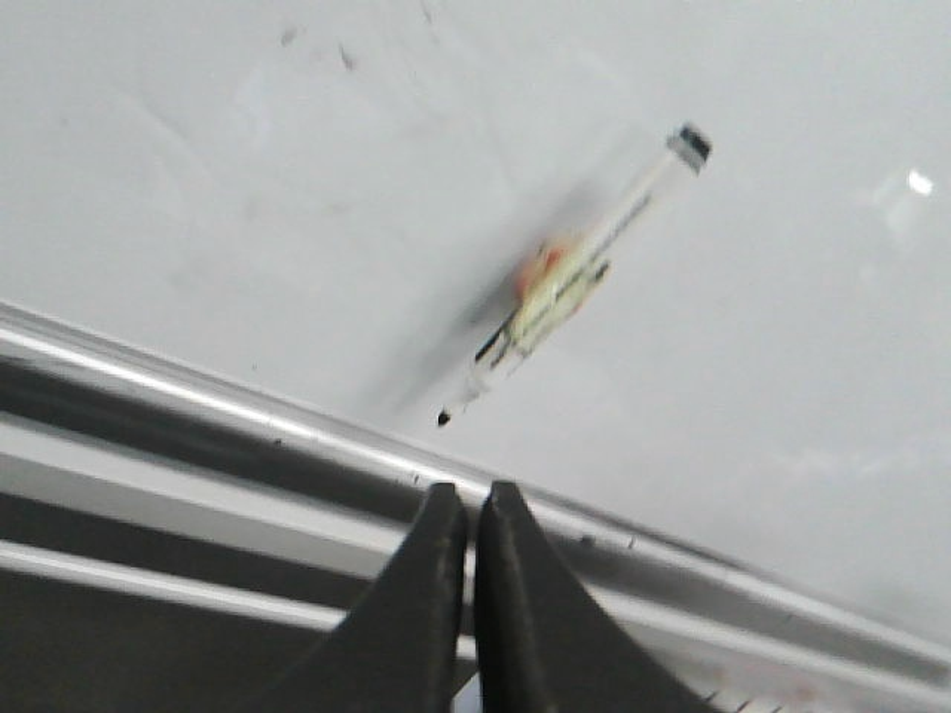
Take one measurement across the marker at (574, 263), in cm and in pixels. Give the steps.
Real size ≈ 11.5 cm
Edge pixels: (471, 367), (703, 135)
Apparent size = sqrt((703 - 471)^2 + (367 - 135)^2) = 328 px
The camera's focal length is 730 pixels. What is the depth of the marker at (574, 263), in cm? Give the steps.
Depth = focal length * real size / apparent size = 730 * 11.5 / 328 = 25.6 cm
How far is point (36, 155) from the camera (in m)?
0.21
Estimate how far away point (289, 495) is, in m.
0.32
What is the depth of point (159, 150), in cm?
21.7
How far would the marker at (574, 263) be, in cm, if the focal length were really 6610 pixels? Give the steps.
Depth = focal length * real size / apparent size = 6610 * 11.5 / 328 = 231.8 cm
